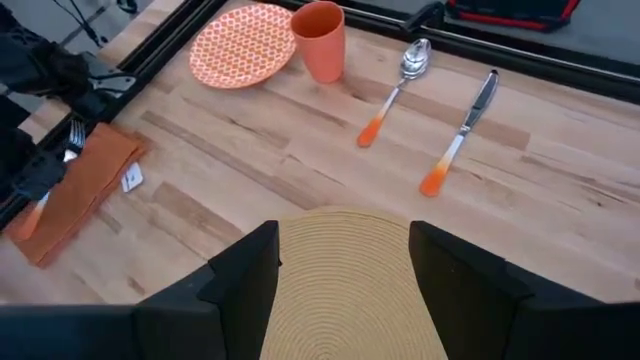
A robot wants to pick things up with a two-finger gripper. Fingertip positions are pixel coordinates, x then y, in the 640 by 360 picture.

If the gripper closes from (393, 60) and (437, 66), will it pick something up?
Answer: Yes

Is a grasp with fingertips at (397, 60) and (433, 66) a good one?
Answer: Yes

